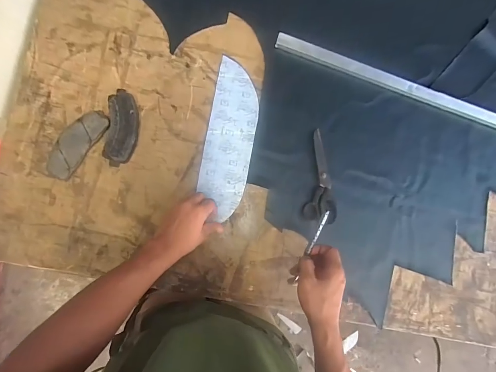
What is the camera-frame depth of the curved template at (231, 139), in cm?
60.2
